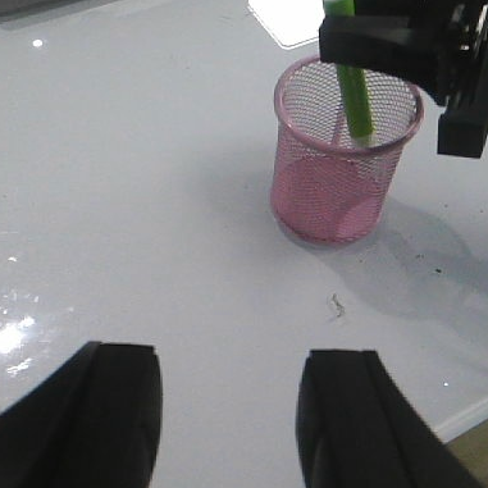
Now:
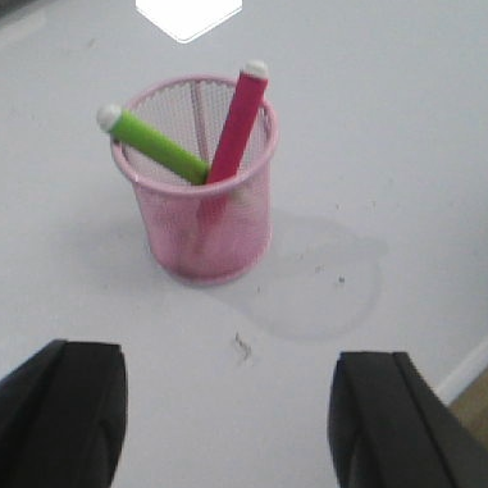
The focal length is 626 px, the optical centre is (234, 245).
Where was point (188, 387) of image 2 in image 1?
[283, 327]
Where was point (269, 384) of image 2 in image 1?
[355, 343]
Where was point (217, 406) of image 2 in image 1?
[305, 349]
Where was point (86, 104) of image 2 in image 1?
[232, 68]
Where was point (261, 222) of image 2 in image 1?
[380, 200]
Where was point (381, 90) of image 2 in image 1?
out of view
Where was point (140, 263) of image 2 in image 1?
[257, 213]
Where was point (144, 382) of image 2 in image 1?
[244, 313]
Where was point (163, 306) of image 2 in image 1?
[272, 254]
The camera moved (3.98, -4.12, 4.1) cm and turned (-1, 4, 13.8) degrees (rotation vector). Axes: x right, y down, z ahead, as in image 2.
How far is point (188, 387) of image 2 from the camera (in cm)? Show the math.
Match in image 1: (283, 327)
Lens distortion: small
Without the rotation = (283, 327) rotated by (1, -4, -13.8) degrees = (256, 307)
Disparity in y = 307 - 387 = -80 px
Pixels from centre = 307 - 245 = 62 px
Depth = (focal length * move down - pixels from centre * move ahead) / disparity = (626 * (-4.12) - 62 * 4.1) / (-80) = (-2579.12 - 254.2) / (-80) = -2833.32 / (-80) = 35.4 cm
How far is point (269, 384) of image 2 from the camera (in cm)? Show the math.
Match in image 1: (355, 343)
Lens distortion: small
Without the rotation = (355, 343) rotated by (1, -4, -13.8) degrees = (329, 305)
Disparity in y = 305 - 384 = -79 px
Pixels from centre = 305 - 245 = 60 px
Depth = (focal length * move down - pixels from centre * move ahead) / disparity = (626 * (-4.12) - 60 * 4.1) / (-79) = (-2579.12 - 246) / (-79) = -2825.12 / (-79) = 35.8 cm
